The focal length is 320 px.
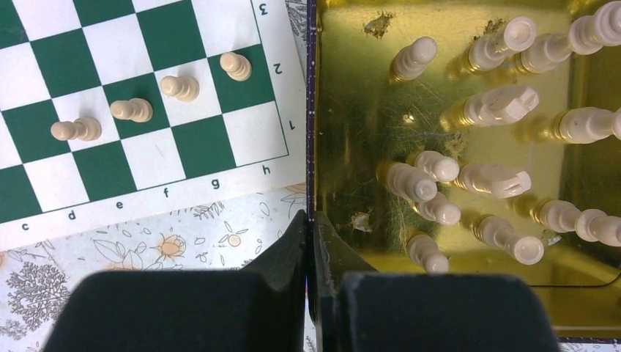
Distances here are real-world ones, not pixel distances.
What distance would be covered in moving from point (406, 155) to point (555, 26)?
112 millimetres

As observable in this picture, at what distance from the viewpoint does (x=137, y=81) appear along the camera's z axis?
0.209 meters

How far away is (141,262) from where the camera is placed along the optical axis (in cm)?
23.6

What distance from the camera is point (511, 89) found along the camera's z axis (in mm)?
156

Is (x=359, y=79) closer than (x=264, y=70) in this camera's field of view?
Yes

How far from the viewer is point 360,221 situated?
18.4 centimetres

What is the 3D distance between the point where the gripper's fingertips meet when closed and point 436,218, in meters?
0.067

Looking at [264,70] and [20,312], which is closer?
[264,70]

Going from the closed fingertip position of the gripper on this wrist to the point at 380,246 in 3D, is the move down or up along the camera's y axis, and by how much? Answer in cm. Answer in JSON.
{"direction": "down", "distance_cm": 2.1}

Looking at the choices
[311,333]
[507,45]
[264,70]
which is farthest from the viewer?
[264,70]

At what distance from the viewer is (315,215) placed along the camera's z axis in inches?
5.23

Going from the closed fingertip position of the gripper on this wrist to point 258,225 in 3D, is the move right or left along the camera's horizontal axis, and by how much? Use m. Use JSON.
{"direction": "left", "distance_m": 0.039}

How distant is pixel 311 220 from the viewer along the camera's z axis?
0.129 meters

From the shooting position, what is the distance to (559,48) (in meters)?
0.160

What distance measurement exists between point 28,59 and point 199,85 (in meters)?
0.114

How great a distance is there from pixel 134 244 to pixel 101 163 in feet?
0.207

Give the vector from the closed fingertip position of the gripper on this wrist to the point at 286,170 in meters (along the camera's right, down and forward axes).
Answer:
(-0.018, -0.025, 0.070)

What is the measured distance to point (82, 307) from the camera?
0.103 feet

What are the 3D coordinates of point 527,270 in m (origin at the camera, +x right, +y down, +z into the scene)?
(0.127, 0.054, 0.186)

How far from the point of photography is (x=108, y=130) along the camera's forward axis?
216 mm

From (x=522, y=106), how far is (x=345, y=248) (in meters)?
0.121

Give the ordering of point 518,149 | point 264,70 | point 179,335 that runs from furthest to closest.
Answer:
point 264,70 > point 518,149 > point 179,335

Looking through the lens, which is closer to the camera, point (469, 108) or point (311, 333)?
point (311, 333)

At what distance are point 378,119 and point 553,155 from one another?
103mm

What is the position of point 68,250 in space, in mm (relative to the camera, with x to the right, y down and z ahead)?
(-184, 53, 235)

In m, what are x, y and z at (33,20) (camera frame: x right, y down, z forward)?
(-0.181, -0.103, 0.203)

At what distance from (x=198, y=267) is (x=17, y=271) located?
0.461 ft
